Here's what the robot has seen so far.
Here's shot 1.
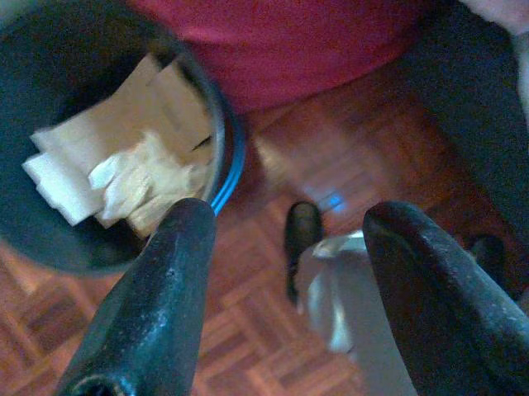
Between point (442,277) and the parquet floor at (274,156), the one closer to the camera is point (442,277).
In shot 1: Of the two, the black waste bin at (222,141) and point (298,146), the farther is point (298,146).
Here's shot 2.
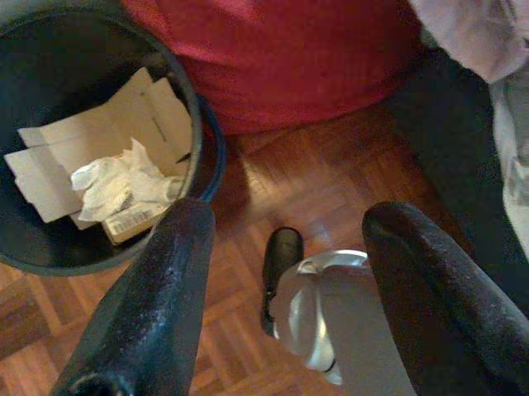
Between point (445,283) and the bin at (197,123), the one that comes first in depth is point (445,283).
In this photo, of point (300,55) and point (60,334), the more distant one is point (60,334).
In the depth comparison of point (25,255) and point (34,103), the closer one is point (25,255).
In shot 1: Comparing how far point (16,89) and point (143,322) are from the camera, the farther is point (16,89).
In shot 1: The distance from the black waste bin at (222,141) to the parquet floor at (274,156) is 23.3 cm.
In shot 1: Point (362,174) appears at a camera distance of 61.1 cm.
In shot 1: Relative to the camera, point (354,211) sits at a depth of 61.6 cm.
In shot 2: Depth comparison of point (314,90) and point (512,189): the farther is point (314,90).
